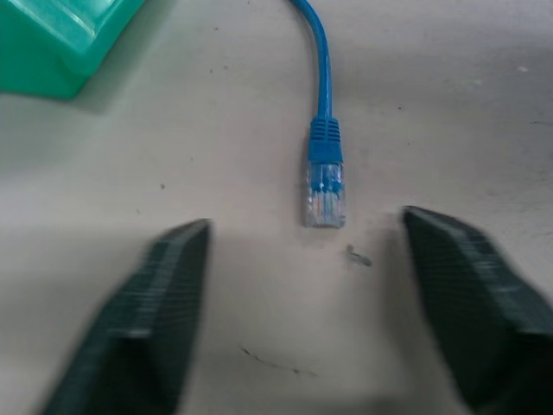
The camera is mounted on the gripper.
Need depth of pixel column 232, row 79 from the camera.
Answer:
13.5 cm
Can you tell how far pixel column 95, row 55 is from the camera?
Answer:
10.8 cm
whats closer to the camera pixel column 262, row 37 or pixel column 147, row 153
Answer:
pixel column 147, row 153
